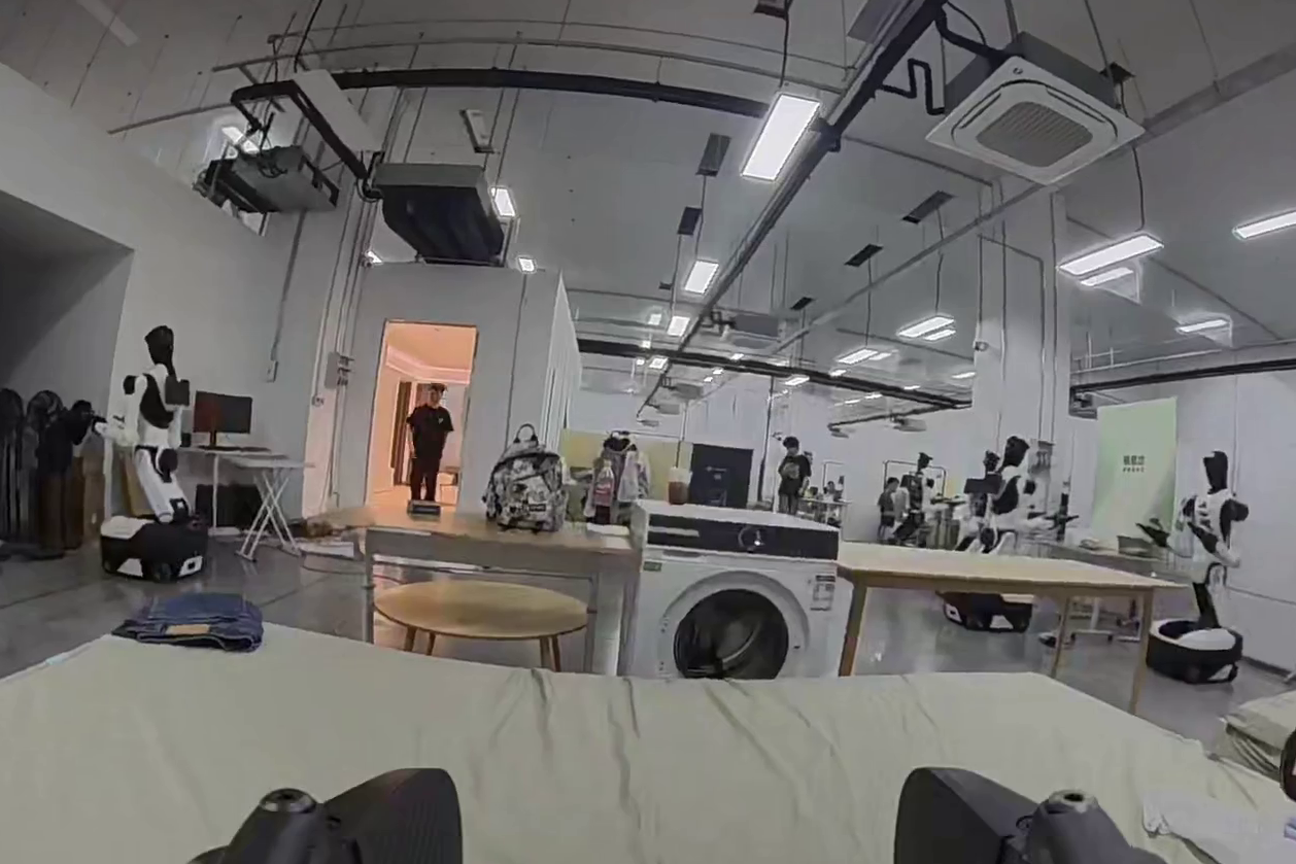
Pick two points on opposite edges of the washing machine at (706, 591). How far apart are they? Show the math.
Actual span ≈ 59.2 cm
Opposite edges: (637, 588), (834, 599)
Apparent span = √((834 − 637)² + (599 − 588)²) = 197 px
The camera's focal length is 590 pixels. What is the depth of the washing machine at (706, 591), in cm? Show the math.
Depth = focal length × actual span ÷ apparent span = 590 × 59.2 ÷ 197 = 177.3 cm
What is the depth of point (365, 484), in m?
6.105
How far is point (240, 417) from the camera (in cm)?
460.3
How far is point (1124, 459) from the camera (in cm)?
435.6
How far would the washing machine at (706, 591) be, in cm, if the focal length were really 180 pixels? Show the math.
Depth = focal length × actual span ÷ apparent span = 180 × 59.2 ÷ 197 = 54.1 cm
